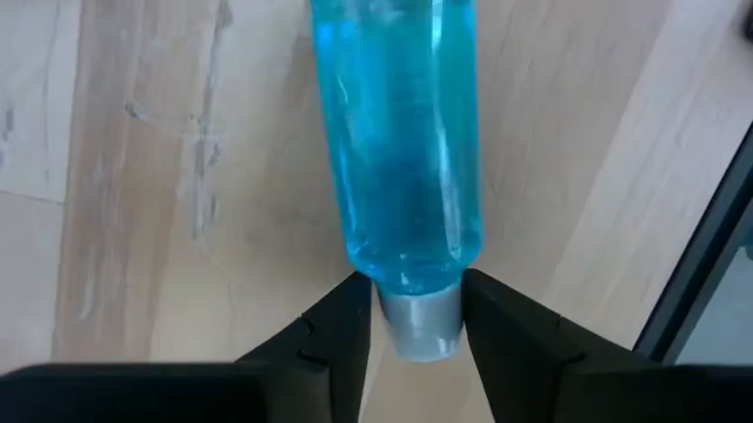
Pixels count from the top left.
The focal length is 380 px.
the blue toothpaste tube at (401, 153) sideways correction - Left by 0.2 inches
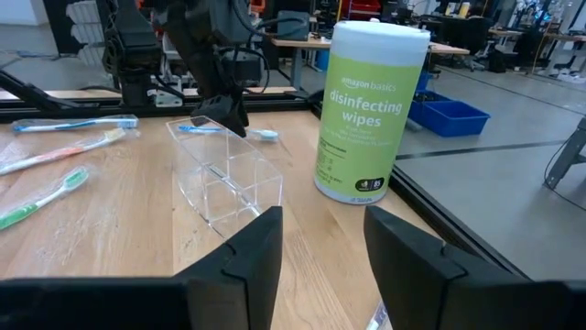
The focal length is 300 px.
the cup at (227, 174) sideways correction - Left by 4.2 inches
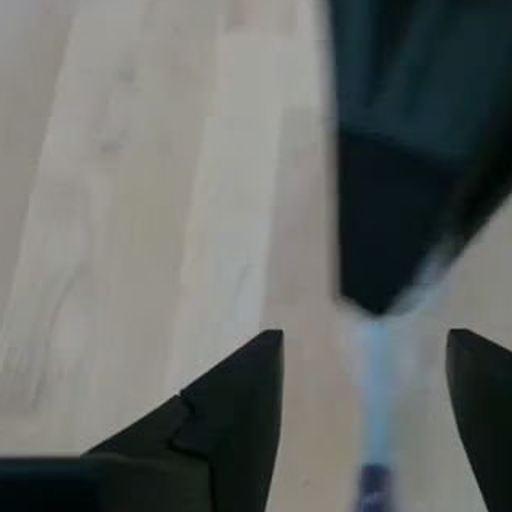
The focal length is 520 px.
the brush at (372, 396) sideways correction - Right by 0.7 inches
